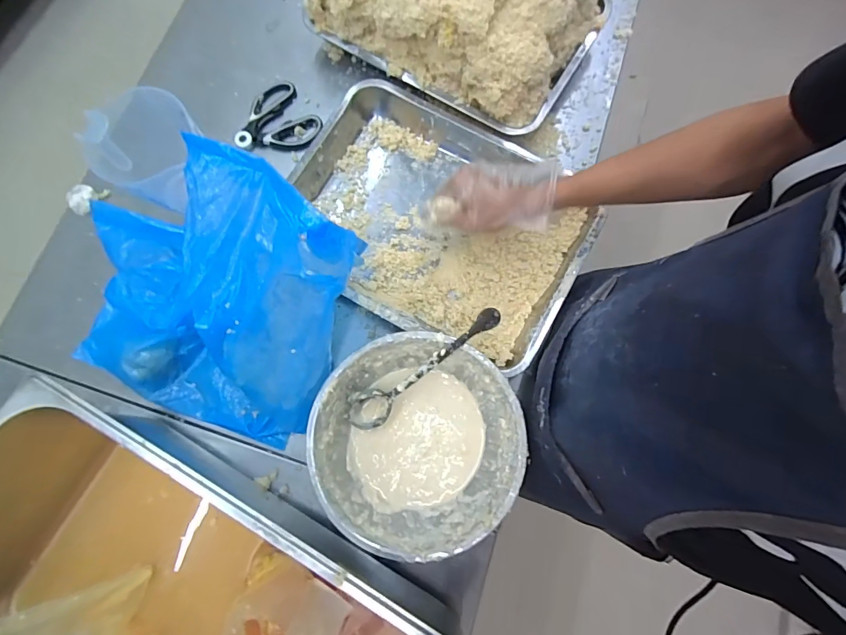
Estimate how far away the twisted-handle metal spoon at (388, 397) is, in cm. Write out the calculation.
Edge pixels: (348, 420), (500, 320)
Physical size across the line of sight: about 21.2 cm
Apparent size = sqrt((500 - 348)^2 + (420 - 320)^2) = 182 px
Focal length: about 400 px
Depth = focal length * physical size / apparent size = 400 * 21.2 / 182 = 46.6 cm
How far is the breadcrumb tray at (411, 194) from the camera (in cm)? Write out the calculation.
Edge pixels: (302, 155), (568, 294)
Physical size across the line of sight: about 39.7 cm
Apparent size = sqrt((568 - 302)^2 + (294 - 155)^2) = 300 px
Depth = focal length * physical size / apparent size = 400 * 39.7 / 300 = 52.9 cm
